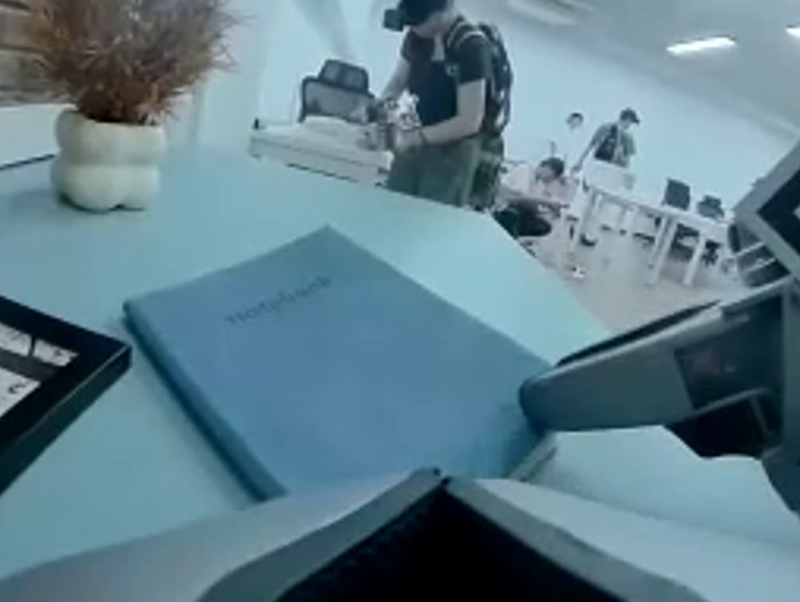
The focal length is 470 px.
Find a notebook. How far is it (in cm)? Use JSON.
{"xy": [325, 370], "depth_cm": 22.5}
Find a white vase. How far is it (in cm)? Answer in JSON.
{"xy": [108, 168], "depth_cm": 36.5}
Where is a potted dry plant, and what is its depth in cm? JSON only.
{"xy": [121, 29], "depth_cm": 32.9}
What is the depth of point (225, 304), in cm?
25.0
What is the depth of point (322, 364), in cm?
22.8
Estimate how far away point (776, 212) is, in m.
0.138
